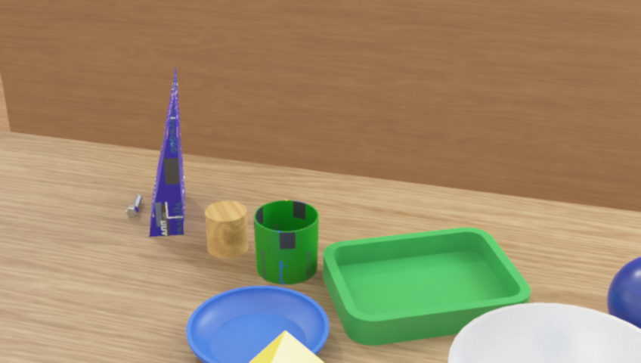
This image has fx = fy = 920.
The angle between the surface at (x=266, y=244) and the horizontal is 89 deg.
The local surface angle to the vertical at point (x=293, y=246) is 1 deg.
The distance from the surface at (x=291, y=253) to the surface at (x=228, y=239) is 64 mm.
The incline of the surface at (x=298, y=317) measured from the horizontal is 30 deg.
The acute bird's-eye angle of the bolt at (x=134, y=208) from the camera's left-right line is 86 deg.
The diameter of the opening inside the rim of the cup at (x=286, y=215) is 48 mm.
